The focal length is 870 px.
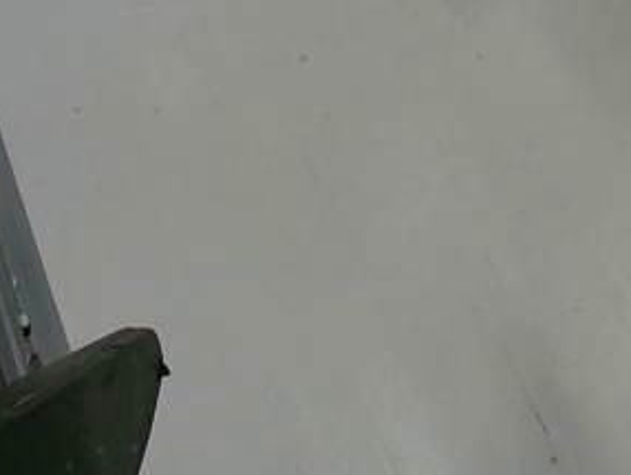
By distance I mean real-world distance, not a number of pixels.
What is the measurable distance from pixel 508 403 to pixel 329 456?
0.221 ft

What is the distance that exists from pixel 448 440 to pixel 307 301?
0.075 m

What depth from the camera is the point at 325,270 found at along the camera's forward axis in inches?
13.02

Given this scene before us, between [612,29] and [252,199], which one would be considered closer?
[612,29]

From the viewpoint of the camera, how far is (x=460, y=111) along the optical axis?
32.8 centimetres

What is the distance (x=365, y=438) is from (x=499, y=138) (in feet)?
0.398

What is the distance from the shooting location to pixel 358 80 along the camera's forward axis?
1.135 feet

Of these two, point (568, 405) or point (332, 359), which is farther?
point (332, 359)

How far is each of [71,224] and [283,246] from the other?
94 mm

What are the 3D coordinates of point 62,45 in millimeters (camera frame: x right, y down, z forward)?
(-109, -84, 398)

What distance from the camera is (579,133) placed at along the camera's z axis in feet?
1.019

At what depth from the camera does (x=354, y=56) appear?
349mm

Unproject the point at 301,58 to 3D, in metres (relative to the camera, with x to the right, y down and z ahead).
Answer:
(-0.005, -0.072, 0.357)

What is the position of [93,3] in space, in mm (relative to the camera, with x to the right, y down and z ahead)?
(-96, -103, 398)

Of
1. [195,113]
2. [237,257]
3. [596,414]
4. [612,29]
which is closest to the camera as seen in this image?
[596,414]

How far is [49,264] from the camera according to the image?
1.221 feet

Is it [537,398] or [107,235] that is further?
[107,235]

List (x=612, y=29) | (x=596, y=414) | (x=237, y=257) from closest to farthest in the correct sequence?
(x=596, y=414)
(x=612, y=29)
(x=237, y=257)

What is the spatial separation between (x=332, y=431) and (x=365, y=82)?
0.445 ft

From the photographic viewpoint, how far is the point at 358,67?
347mm

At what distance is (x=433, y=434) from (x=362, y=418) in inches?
1.05

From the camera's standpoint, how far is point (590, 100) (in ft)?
1.024

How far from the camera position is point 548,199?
12.14 inches
